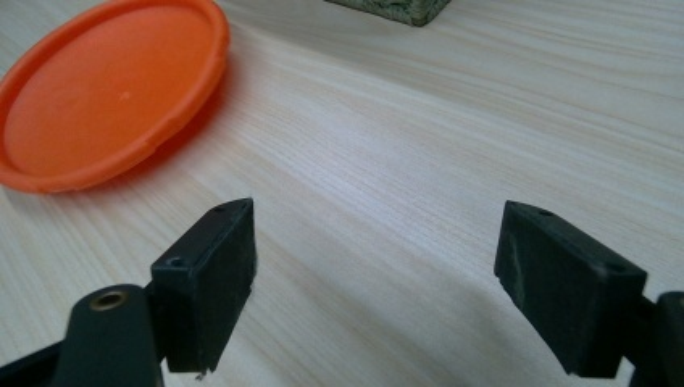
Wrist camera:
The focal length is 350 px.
(1) Find the distance between the plate near [105, 89] and the camera. I need it in cm.
Solution: 21.4
(2) Pixel [491, 187] — depth, in cm?
Solution: 14.0
(3) which of pixel [273, 294] and pixel [76, 83] does the camera see from farther away
Solution: pixel [76, 83]
(4) What is the distance between the camera and pixel [642, 308], in cm?
Solution: 6.4
(5) how far pixel [107, 118] from the plate near [105, 89]
I need it in cm.
Solution: 2.7
(6) i need the depth for pixel [107, 118]
I need it in cm.
Solution: 20.1
(7) How far back from the lens is pixel [276, 45], in cm?
Solution: 21.5
(8) What depth would a depth sensor at the camera report for pixel [152, 79], in cm?
Solution: 21.2
